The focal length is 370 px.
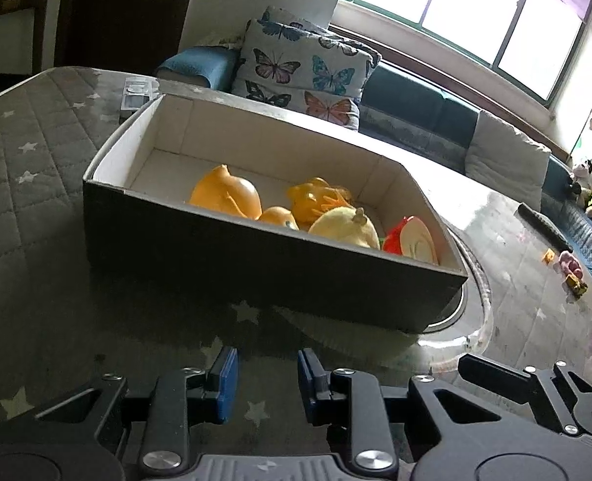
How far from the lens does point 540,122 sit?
231.1cm

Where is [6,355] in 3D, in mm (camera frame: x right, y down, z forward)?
(-169, 64, 156)

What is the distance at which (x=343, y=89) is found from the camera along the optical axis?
1.531 m

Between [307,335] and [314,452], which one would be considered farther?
[307,335]

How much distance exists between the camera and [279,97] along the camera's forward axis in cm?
149.1

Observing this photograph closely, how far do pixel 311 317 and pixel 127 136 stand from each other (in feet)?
0.642

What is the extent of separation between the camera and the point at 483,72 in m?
2.180

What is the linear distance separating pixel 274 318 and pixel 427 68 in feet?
7.185

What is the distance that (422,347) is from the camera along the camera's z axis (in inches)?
11.00

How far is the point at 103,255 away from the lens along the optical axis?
0.717 feet

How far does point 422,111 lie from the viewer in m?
1.783

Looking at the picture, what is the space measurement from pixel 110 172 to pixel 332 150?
229 millimetres

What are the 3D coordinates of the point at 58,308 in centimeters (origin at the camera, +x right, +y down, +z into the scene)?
(-15.1, 4.1, 19.5)

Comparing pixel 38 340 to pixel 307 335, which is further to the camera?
pixel 307 335

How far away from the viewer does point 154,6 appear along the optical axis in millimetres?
1607

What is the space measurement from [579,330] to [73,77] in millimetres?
901

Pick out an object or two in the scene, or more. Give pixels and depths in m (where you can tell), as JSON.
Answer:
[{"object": "pale yellow fruit", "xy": [344, 230], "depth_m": 0.270}, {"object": "round glass turntable", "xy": [469, 316]}, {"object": "remote", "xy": [137, 93], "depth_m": 0.462}, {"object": "orange toy", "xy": [225, 192], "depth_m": 0.256}, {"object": "red-rimmed slice", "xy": [413, 240], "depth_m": 0.273}, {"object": "black cardboard box", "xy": [247, 262], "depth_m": 0.226}]

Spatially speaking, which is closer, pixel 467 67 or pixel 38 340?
pixel 38 340
